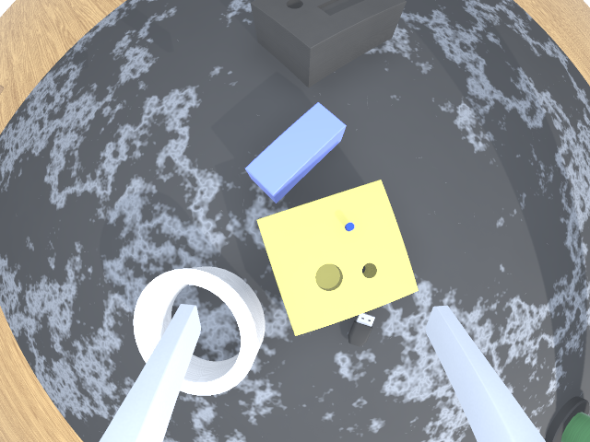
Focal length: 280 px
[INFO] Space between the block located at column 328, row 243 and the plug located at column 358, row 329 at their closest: 0.3in
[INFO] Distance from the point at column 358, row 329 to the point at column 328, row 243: 3.2in
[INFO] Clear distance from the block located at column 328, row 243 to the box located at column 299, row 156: 0.5in
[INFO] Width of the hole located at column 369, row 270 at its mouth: 0.4in
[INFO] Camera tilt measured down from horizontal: 83 degrees
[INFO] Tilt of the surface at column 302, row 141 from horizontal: 0 degrees
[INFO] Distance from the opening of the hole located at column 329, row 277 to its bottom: 0.6in
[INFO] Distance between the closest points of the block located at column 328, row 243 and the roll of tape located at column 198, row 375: 0.9in
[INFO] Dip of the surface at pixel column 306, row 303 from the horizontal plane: 0 degrees
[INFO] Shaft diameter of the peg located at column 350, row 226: 0.2in
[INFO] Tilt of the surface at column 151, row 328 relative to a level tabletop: 90 degrees
